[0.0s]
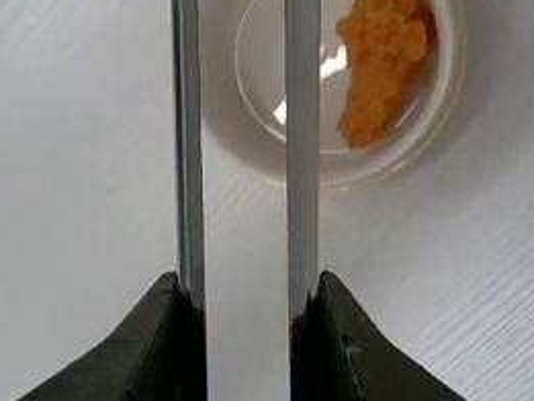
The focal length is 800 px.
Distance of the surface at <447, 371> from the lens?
~36.7 centimetres
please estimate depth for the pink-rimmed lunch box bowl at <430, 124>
~30.4 centimetres
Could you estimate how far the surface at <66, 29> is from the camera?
~39.2 centimetres
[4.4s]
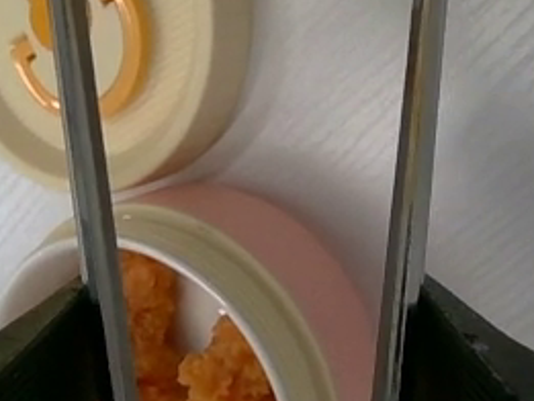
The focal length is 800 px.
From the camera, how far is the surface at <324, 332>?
~21.2 centimetres
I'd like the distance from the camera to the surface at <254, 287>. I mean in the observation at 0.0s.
~38.4 centimetres
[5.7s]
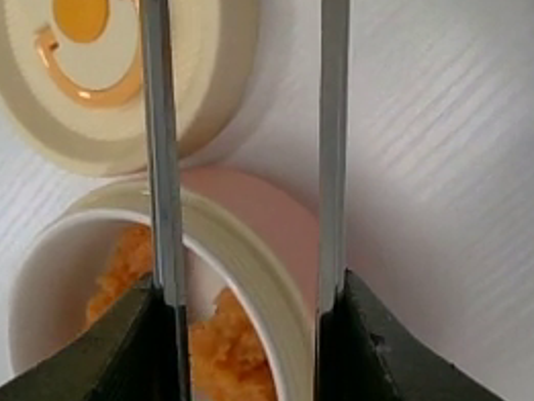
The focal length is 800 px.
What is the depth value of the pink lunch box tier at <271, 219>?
~23.4 centimetres
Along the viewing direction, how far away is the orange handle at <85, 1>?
~26.5 centimetres
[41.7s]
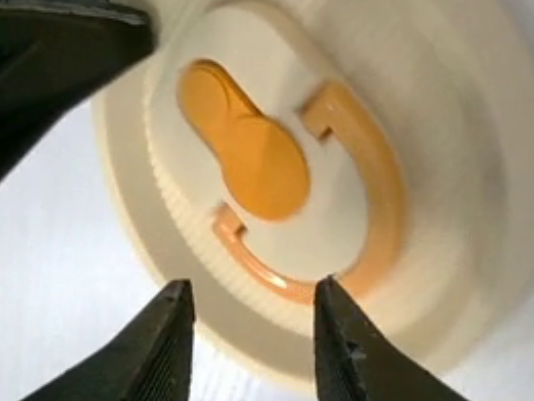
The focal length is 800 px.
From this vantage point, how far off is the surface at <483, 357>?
~18.3 centimetres
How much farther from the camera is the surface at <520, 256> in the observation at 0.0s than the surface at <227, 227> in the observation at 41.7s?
16.0 centimetres
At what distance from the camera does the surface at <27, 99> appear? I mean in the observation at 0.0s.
~40.1 centimetres
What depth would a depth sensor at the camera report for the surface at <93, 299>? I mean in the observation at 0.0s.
~40.5 centimetres
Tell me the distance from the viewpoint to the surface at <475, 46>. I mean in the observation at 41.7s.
~14.9 centimetres
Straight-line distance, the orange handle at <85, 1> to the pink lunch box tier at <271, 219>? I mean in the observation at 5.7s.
~10.0 centimetres
